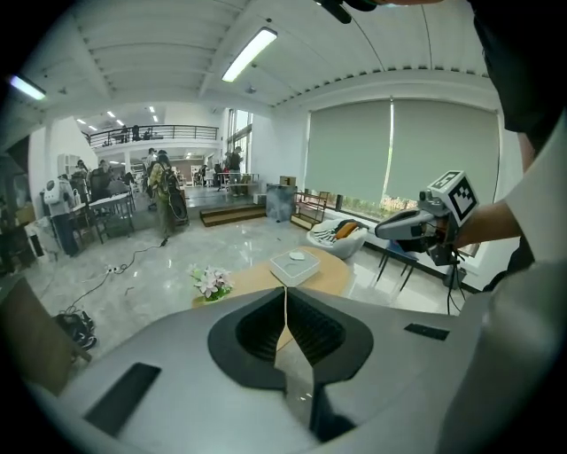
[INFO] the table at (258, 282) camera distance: 0.74 m.
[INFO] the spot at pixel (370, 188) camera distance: 2.08 m.
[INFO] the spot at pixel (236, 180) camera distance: 3.74 m.
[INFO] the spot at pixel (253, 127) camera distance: 3.94 m.
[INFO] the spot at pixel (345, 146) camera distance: 2.20 m.
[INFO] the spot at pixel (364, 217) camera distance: 2.32 m.
